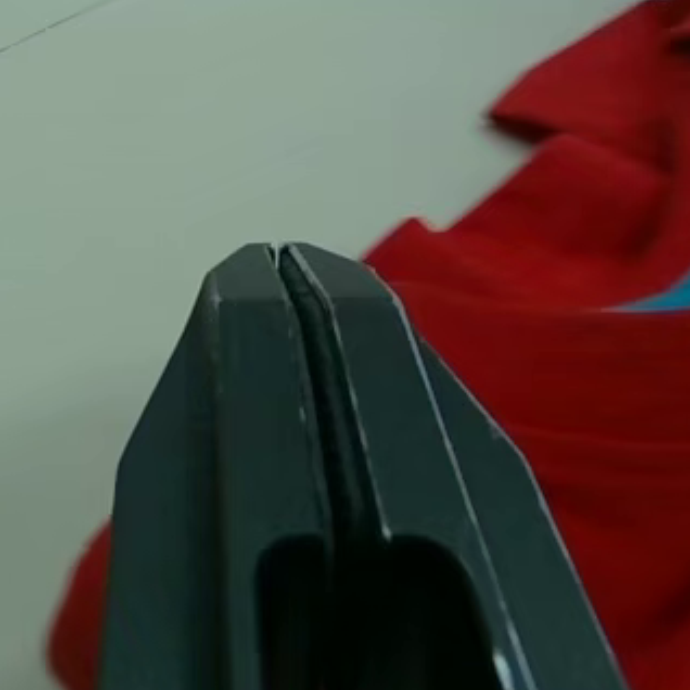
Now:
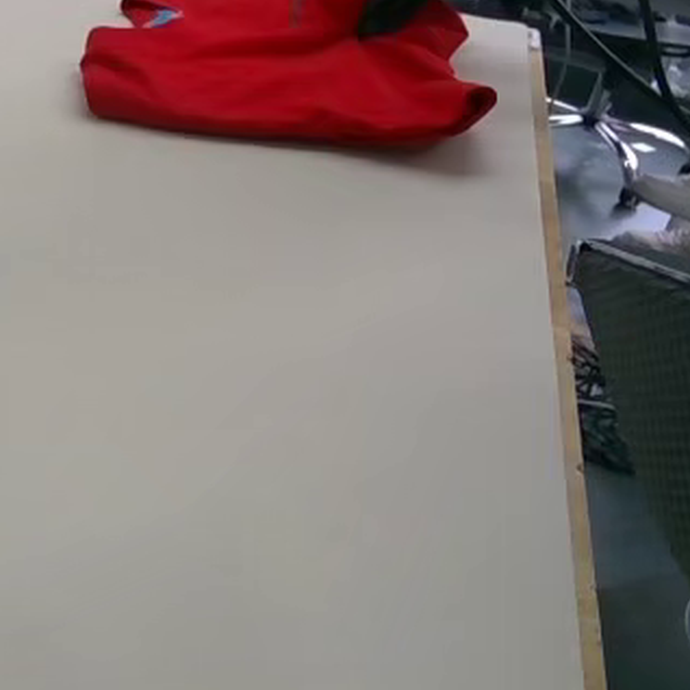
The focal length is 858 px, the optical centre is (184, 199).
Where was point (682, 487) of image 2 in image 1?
on the gripper
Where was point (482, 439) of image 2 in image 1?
out of view
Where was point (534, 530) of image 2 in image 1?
out of view
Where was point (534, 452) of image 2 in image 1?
out of view
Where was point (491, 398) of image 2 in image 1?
out of view
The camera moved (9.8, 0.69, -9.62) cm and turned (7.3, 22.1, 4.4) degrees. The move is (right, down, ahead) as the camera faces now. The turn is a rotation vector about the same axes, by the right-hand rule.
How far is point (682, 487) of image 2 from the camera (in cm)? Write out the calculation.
Same point in image 1: it moves with the camera, so can't triangulate
Estimated depth ≈ 7.8 cm
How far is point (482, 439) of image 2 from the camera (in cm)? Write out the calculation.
Same point in image 1: out of view, so can't triangulate
Estimated depth ≈ 26.2 cm
